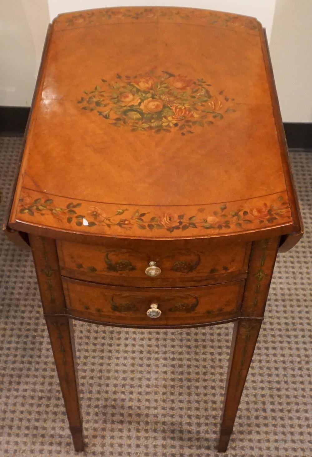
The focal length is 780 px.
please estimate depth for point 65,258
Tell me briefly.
About 1.26 metres.
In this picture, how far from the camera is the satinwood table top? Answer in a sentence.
It's 1.35 metres away.
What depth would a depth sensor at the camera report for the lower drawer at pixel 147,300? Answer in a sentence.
That's 1.32 metres.
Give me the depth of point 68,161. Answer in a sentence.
It's roughly 1.28 metres from the lens.
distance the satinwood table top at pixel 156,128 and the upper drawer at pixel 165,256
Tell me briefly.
Around 0.24 metres.
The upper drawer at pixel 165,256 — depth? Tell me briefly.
Depth: 1.24 metres.
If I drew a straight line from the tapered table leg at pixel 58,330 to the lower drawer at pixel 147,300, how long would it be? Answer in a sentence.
The distance is about 0.18 metres.
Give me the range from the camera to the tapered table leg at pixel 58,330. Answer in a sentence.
That's 1.38 metres.
